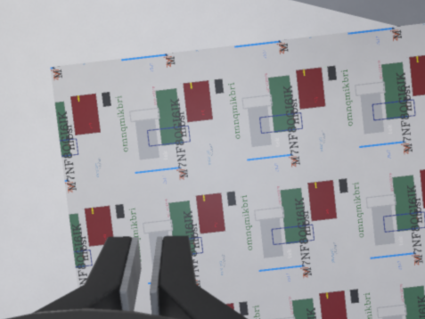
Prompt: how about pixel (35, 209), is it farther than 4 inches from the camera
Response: yes

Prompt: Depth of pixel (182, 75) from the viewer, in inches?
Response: 6.6

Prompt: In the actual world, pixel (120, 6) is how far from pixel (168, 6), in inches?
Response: 0.9

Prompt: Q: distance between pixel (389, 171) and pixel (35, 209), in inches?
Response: 6.9

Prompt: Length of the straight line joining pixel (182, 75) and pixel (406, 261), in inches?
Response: 5.7

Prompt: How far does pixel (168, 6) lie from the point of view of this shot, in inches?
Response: 6.6

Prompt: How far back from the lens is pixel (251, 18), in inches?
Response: 6.7

